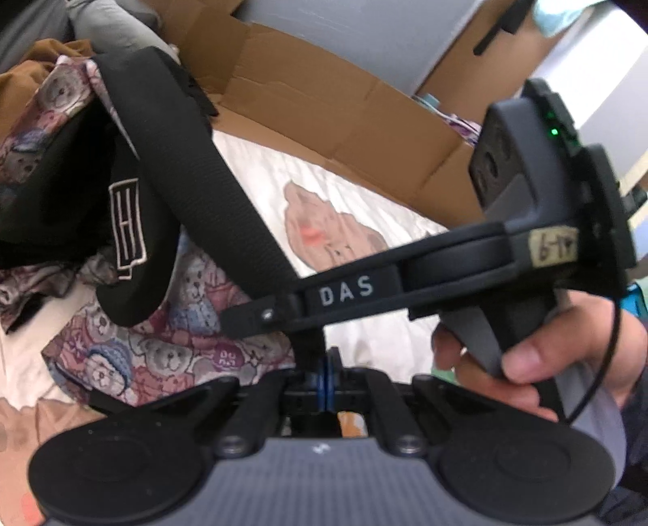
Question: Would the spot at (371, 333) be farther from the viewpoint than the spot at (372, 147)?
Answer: No

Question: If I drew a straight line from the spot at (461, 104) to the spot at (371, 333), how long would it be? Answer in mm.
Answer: 834 millimetres

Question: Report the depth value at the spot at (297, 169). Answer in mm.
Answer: 514 millimetres

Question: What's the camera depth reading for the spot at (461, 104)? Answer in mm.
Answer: 756 millimetres

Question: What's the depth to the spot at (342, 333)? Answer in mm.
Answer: 345 millimetres

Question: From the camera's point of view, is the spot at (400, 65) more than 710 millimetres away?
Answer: No

